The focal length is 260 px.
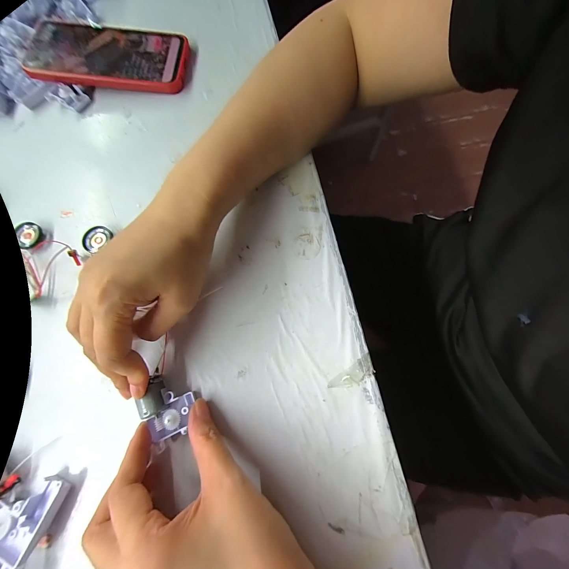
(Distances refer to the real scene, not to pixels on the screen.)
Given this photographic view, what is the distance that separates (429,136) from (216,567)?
4.174 ft

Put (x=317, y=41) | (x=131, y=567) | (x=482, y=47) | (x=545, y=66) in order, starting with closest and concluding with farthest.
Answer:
(x=131, y=567) < (x=545, y=66) < (x=482, y=47) < (x=317, y=41)

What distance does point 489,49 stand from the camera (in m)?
0.174

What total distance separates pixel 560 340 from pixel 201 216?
25.9 centimetres

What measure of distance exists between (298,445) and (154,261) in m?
0.160

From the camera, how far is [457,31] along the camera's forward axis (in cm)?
18.0

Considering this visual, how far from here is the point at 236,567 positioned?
4.92 inches

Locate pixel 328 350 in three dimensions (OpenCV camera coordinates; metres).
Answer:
(0.034, 0.052, 0.203)

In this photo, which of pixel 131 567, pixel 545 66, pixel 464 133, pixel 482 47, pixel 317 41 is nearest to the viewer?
pixel 131 567

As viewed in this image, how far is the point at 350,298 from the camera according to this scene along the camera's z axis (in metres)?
0.216

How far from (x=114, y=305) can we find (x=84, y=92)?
0.288 m

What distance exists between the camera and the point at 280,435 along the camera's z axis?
0.191 meters

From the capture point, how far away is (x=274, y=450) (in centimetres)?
18.9

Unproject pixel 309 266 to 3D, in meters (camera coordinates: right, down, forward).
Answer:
(0.021, -0.016, 0.226)

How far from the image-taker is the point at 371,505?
6.89 inches

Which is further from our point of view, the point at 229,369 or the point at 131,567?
the point at 229,369

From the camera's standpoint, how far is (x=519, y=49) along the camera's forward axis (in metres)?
0.163

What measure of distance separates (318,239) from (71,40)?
1.133ft

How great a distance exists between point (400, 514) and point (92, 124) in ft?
1.461

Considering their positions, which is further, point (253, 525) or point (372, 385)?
point (372, 385)

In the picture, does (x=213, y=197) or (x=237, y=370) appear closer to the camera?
(x=213, y=197)

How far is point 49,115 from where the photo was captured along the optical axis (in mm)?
283

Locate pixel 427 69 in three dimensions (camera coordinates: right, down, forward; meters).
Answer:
(0.116, -0.174, 0.210)
